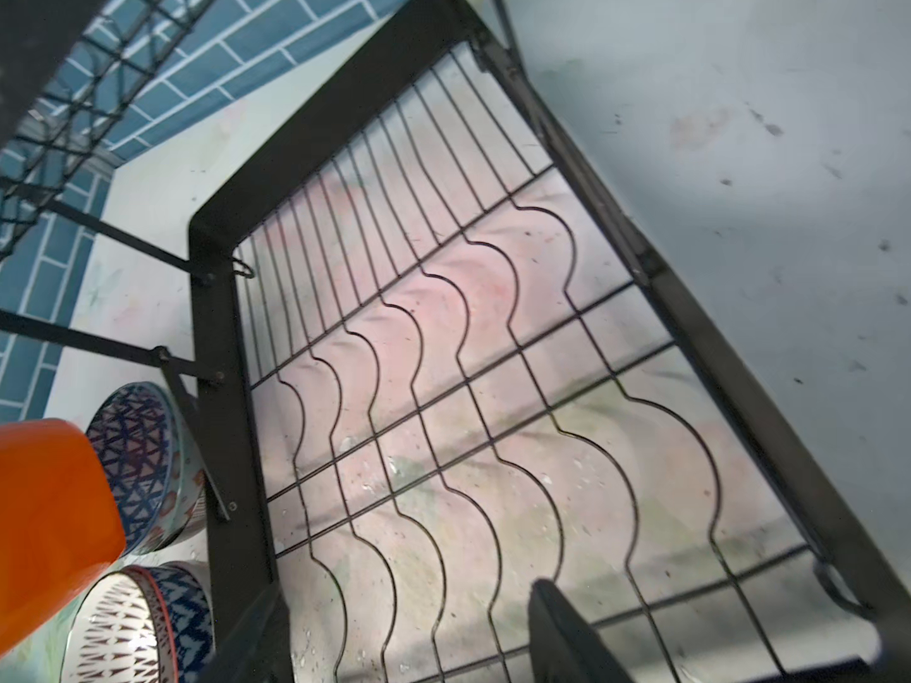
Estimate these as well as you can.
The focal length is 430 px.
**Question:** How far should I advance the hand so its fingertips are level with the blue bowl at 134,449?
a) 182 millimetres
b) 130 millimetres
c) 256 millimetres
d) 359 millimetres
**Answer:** a)

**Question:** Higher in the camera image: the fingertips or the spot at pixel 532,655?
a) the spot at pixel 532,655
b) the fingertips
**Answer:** b)

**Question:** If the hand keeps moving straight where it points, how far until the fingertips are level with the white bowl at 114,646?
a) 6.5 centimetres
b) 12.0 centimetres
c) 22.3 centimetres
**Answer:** b)

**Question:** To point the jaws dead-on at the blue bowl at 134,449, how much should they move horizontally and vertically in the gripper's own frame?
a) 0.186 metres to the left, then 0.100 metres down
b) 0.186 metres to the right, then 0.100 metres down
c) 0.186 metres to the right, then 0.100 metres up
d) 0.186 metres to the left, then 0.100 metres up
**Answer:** a)

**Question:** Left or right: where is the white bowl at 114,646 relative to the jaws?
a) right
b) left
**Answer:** b)

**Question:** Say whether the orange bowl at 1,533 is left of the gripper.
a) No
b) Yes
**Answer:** b)

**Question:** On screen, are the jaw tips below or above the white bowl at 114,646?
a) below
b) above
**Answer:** b)

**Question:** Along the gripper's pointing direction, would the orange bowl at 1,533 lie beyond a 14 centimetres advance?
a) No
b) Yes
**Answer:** a)

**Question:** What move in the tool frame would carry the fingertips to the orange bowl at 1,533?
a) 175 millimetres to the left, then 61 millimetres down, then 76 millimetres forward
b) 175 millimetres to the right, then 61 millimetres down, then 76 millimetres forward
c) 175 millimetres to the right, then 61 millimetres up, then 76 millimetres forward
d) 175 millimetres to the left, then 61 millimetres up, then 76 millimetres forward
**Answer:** a)

